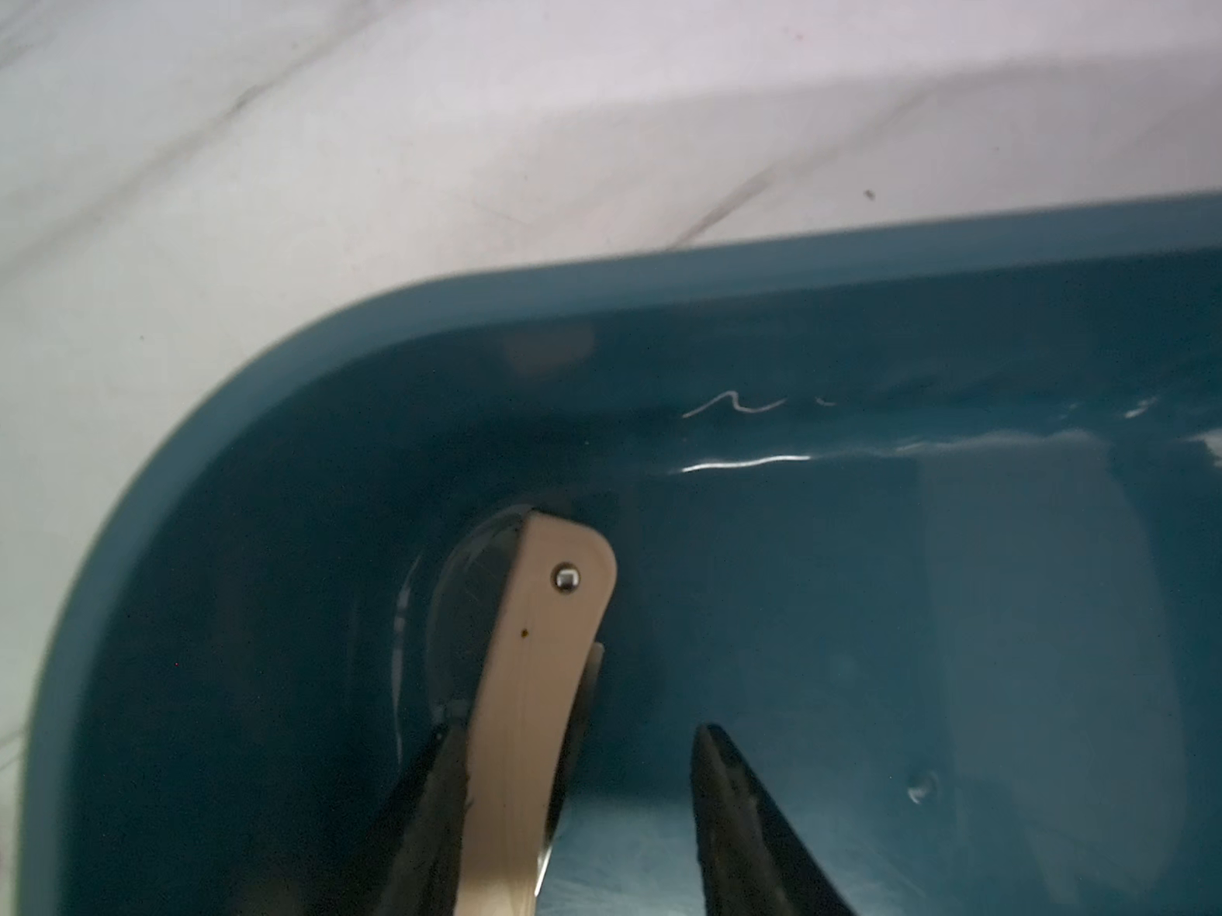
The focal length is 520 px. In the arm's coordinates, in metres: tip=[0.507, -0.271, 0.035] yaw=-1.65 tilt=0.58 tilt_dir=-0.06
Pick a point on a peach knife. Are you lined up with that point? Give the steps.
Peach knife: at (545, 630)
Going straight down, the gripper lands at: (566, 748)
Gap right in the image: about -0.005 m
Gap up in the image: about 0.020 m
Image right, in the arm's axes = (cos(yaw), sin(yaw)) = (cos(-1.65), sin(-1.65)) = (-0.079, -0.997)
Image up, in the arm's axes = (-sin(yaw), cos(yaw)) = (0.997, -0.079)
Move = gap right * image right + gap up * image up = -0.005 * (-0.079, -0.997) + 0.020 * (0.997, -0.079) = (0.020, 0.003) m
Target = tip + move = (0.507, -0.271) + (0.020, 0.003) = (0.527, -0.268) m
Length of the move = sqrt(0.020^2 + 0.003^2) = 0.02022 m
Lined up (within 0.02 m)? 0.02022 >= 0.02, so no
